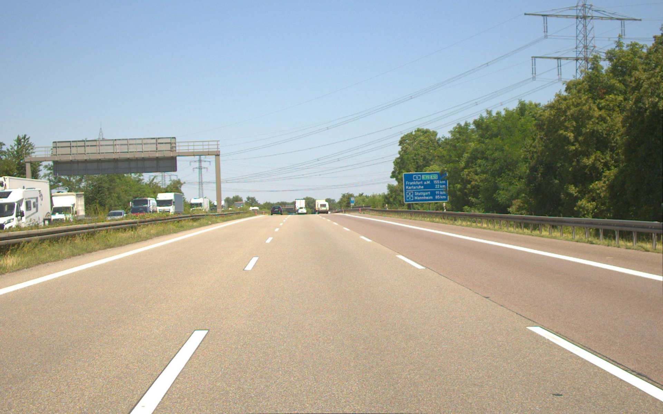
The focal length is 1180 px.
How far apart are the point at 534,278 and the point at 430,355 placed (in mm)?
11110

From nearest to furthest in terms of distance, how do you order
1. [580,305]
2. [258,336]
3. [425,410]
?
[425,410]
[258,336]
[580,305]

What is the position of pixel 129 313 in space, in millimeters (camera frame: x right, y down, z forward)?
(-2682, 1481, 15887)

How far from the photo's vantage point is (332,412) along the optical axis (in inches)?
328

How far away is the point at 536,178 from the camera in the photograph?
218 ft

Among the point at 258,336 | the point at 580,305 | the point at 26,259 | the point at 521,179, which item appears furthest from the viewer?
the point at 521,179

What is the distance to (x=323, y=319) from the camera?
1514 centimetres

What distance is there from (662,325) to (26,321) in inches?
308

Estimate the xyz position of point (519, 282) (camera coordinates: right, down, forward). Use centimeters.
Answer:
(341, 142, 2116)

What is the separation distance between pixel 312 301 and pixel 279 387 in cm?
840

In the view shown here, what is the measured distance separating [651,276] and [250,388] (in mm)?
14949

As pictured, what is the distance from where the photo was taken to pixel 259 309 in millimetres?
16328

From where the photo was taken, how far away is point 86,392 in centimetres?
935

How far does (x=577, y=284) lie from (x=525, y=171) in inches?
2315

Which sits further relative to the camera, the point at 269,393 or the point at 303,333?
the point at 303,333

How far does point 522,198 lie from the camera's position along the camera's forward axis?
7777cm

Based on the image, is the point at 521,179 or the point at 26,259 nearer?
the point at 26,259

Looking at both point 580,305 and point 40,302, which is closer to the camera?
point 580,305

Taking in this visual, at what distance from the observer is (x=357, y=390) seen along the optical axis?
940 centimetres

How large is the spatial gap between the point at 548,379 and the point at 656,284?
11.3m

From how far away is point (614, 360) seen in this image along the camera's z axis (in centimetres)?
1091

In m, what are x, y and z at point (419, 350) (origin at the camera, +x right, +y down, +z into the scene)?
(0.91, 1.47, 11.87)

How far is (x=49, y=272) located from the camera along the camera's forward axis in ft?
84.2
